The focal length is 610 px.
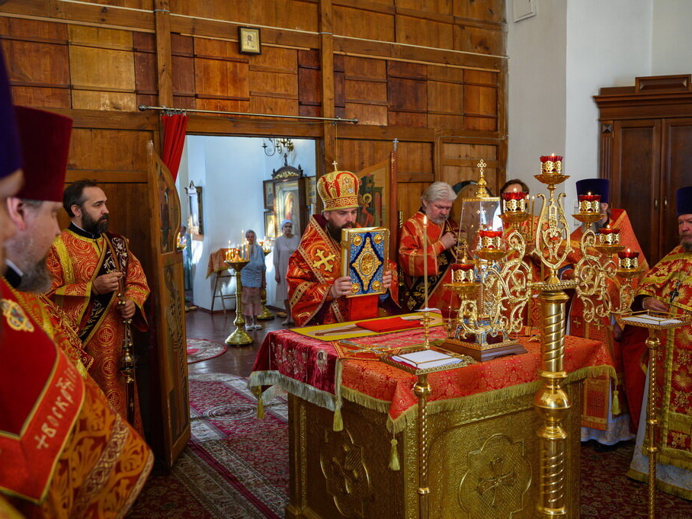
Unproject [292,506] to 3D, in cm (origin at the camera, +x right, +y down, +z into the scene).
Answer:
(-29, 133, 329)

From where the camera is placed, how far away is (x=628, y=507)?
3488 millimetres

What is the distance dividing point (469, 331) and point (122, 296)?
2331mm

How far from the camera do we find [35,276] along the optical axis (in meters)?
1.19

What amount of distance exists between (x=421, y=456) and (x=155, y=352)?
273 centimetres

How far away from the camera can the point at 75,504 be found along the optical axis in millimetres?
1190

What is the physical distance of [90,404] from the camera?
3.97 feet

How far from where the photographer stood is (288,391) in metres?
3.05

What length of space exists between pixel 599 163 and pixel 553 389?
4792mm

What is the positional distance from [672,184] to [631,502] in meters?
3.78

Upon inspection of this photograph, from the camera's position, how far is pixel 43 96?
14.8ft

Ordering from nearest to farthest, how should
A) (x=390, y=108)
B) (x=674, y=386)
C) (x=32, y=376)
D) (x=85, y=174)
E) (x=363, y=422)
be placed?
1. (x=32, y=376)
2. (x=363, y=422)
3. (x=674, y=386)
4. (x=85, y=174)
5. (x=390, y=108)

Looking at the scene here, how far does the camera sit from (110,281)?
12.4 feet

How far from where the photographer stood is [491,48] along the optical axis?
6.83 meters

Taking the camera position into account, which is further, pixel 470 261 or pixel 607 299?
pixel 470 261

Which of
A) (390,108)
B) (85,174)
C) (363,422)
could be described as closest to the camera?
(363,422)

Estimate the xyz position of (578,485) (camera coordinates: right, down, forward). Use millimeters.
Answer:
(1170, 1137, 3049)

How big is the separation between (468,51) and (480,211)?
412cm

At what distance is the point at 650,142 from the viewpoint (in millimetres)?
6195

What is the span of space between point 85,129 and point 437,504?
12.2ft

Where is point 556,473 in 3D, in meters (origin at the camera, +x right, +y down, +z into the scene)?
(0.78, 0.79, 2.25)

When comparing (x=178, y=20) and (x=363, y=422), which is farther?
(x=178, y=20)

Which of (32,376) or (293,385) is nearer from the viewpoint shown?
(32,376)
